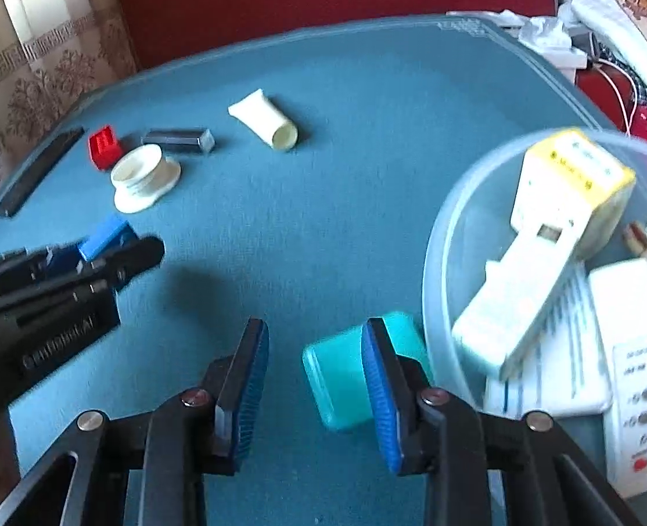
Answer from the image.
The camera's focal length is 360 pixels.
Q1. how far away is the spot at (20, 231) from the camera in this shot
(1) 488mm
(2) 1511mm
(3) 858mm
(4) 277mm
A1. 4

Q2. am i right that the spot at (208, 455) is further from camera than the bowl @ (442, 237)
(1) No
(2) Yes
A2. 1

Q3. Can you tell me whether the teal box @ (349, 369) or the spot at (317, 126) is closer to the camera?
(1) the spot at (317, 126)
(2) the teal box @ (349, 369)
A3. 2

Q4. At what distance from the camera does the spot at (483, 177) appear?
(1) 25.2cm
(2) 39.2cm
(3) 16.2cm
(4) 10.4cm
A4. 3

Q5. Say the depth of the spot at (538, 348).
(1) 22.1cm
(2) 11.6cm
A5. 2

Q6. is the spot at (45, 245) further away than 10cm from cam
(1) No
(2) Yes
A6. 2

